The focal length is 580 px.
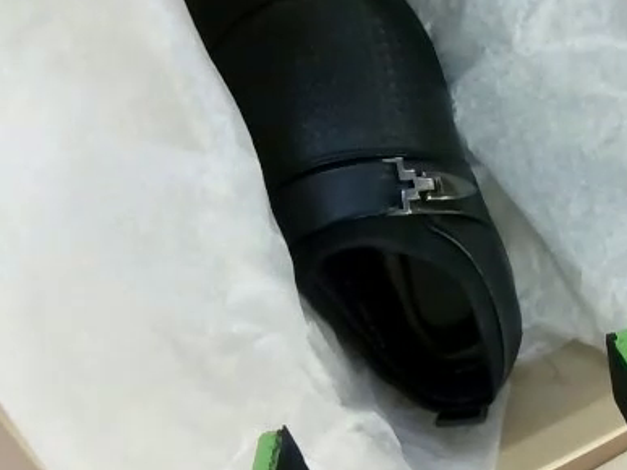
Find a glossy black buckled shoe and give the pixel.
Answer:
[357, 149]

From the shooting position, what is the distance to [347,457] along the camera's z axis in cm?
21.1

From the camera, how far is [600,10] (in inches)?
8.13

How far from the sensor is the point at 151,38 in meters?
0.18

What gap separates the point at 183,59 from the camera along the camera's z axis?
18.0 centimetres

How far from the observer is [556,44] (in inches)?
8.24

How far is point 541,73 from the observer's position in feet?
0.70

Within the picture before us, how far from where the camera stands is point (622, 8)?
20.8cm

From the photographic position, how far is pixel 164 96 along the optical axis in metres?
0.18
